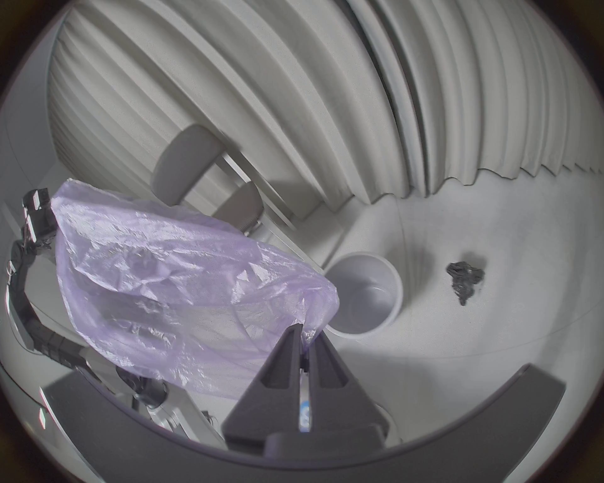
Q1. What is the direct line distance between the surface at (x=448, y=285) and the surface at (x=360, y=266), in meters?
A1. 0.339 meters

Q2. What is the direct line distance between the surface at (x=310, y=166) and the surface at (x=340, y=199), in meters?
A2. 0.273 meters

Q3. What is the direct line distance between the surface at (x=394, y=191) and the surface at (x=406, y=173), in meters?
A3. 0.112 meters

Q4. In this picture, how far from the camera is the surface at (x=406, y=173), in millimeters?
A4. 606 millimeters

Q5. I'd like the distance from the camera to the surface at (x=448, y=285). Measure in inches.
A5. 16.9 inches

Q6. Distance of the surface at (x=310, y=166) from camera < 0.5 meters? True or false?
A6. False

